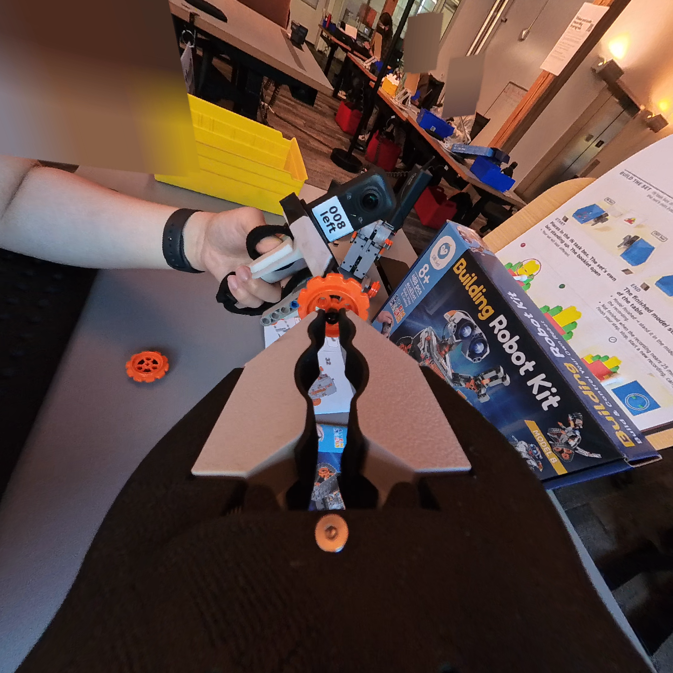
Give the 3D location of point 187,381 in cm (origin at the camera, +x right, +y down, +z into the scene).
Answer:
(-17.6, 5.3, 33.4)

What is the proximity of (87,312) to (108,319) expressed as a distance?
0.075 feet

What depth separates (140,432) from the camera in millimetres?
284

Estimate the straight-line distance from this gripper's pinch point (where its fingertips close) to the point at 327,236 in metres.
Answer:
0.181

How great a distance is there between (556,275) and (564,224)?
0.074m

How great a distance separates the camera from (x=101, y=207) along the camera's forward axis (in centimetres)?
29.0

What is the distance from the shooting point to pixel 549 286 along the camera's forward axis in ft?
1.247

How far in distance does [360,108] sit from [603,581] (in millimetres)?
5086

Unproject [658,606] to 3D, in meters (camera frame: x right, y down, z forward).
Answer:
(1.511, 1.268, 1.327)

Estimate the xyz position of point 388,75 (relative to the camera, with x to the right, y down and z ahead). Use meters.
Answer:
(0.602, -2.996, 3.241)

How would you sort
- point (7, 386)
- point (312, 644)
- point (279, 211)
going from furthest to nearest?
point (279, 211) → point (7, 386) → point (312, 644)

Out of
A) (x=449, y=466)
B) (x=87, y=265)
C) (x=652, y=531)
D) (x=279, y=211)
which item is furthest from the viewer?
(x=652, y=531)

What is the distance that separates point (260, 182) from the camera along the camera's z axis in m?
0.574

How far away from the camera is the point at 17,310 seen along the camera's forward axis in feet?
0.943

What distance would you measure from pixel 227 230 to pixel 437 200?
3.522m

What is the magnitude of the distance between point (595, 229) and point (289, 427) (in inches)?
18.63

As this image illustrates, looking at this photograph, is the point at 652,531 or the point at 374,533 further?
the point at 652,531

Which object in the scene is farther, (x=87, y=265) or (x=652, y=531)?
(x=652, y=531)

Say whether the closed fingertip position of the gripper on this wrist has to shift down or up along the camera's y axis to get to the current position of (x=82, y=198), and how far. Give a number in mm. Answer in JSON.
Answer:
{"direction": "up", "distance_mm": 128}

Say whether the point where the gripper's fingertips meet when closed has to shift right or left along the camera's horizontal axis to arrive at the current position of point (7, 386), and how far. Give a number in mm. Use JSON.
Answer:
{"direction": "left", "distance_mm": 286}

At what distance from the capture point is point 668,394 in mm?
283

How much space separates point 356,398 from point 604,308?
0.403 metres

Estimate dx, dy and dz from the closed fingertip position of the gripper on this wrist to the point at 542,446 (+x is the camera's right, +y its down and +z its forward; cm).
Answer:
(18.6, 11.1, 10.0)

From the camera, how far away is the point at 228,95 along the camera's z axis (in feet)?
5.678

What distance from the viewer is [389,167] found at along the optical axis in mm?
3671

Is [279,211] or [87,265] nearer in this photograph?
[87,265]

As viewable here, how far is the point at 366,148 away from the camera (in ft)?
12.017
